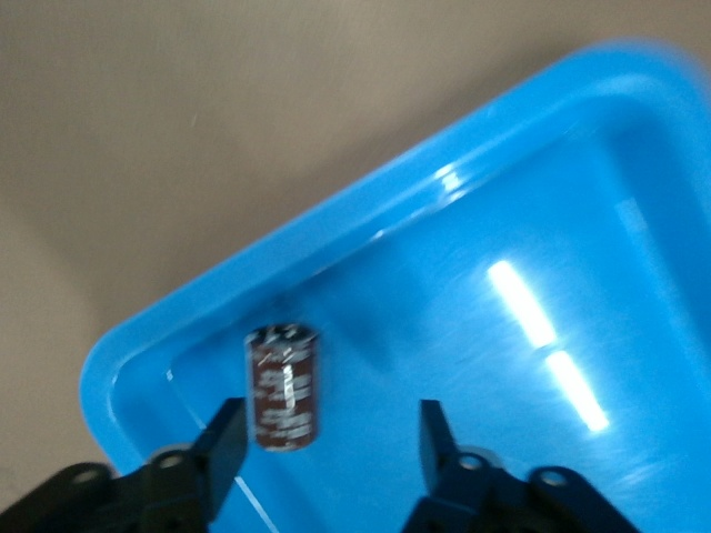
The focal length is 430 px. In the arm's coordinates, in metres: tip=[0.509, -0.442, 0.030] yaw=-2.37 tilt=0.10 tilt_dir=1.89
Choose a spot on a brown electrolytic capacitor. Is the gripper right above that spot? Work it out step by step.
Brown electrolytic capacitor: pixel (284, 388)
Going straight down, the gripper lands at: (339, 396)
Error right in the picture ≈ -0.017 m
Error up in the picture ≈ 0.020 m
Picture right, in the arm's axes = (cos(yaw), sin(yaw)) = (cos(-2.37), sin(-2.37)) = (-0.717, -0.697)
Picture up, in the arm's axes = (-sin(yaw), cos(yaw)) = (0.697, -0.717)
Move = error right × picture right + error up × picture up = -0.017 × (-0.717, -0.697) + 0.020 × (0.697, -0.717) = (0.026, -0.002) m
Target = tip + move = (0.509, -0.442) + (0.026, -0.002) = (0.535, -0.444) m
Distance to move = √(0.026² + (-0.002)²) = 0.026 m
Lined up (within 0.02 m)? 0.026 ≥ 0.02, so no
